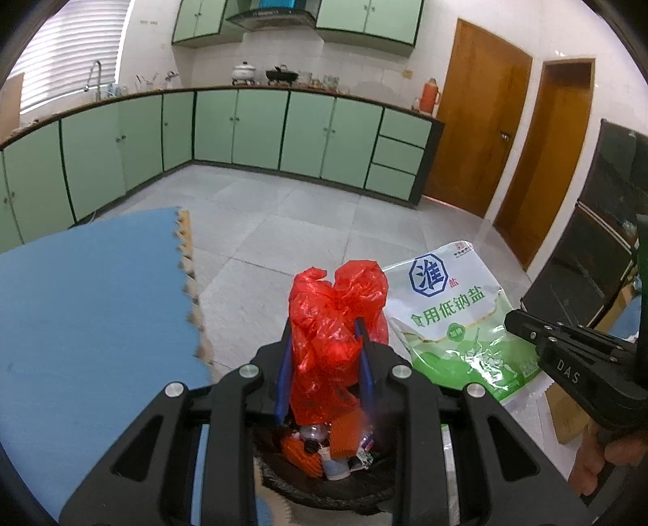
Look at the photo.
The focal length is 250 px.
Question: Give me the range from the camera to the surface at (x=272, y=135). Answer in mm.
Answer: 1840 mm

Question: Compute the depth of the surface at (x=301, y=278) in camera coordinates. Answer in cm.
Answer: 12.5 cm

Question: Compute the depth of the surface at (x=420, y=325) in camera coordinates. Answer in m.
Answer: 0.170 m

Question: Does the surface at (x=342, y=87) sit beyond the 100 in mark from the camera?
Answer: no

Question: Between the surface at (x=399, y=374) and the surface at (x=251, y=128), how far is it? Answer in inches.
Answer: 87.8 in

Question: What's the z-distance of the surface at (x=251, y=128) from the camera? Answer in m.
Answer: 1.824 m

